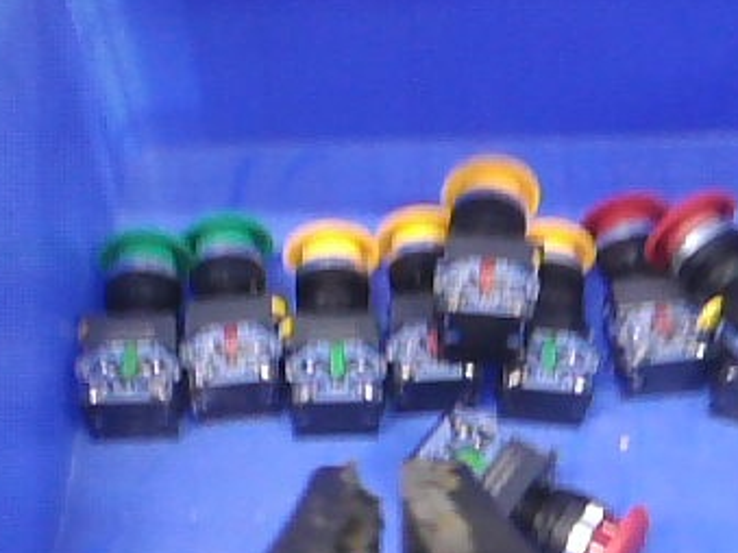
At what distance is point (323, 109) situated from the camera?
475 mm

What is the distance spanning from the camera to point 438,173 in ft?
1.589

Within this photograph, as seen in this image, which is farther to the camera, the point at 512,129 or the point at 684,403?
the point at 512,129

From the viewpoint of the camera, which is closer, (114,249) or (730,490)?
(730,490)

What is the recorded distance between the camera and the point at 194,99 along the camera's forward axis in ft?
1.534

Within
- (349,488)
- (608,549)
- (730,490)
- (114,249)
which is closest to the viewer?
(349,488)

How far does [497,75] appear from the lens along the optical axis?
1.512 feet

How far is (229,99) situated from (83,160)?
77 mm

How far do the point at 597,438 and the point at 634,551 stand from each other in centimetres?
6.1

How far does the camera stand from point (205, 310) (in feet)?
1.306

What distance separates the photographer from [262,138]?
48.7 centimetres

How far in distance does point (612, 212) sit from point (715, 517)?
126 mm

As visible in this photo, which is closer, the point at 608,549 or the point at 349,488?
the point at 349,488

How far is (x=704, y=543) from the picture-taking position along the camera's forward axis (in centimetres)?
37.1

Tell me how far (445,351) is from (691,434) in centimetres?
10.1

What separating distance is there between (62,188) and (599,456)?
0.724 feet

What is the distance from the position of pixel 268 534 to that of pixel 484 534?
28.5cm

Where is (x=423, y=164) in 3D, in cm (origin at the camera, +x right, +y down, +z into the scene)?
(2.5, -5.1, 48.7)

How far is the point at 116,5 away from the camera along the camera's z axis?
42.5 cm

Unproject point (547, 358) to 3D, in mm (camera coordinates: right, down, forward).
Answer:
(66, 30, 392)

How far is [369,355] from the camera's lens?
39.2cm

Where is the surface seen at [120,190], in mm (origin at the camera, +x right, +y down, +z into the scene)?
(-108, -37, 466)

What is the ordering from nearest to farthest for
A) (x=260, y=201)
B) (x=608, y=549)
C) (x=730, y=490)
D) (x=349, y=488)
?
(x=349, y=488) → (x=608, y=549) → (x=730, y=490) → (x=260, y=201)
